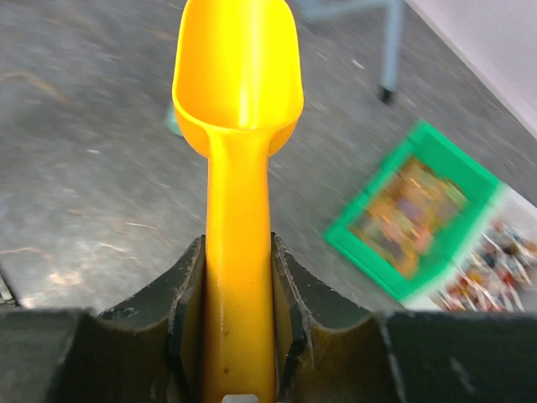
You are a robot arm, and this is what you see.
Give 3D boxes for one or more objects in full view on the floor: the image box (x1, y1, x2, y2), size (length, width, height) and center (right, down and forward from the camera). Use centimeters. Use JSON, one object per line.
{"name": "teal plastic object", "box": [325, 122, 501, 301], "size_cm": [18.0, 12.6, 7.9], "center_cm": [16.7, 1.5, 45.4]}

